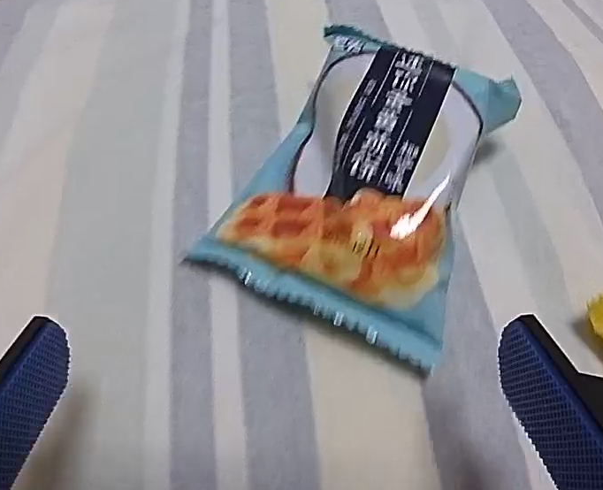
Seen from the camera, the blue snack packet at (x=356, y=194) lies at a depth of 15.5 cm.
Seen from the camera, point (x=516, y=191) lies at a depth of 18.9 cm.
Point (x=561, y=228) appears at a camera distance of 18.2 cm.
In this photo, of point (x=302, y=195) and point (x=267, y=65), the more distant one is point (x=267, y=65).
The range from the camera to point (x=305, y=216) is 15.9 cm.
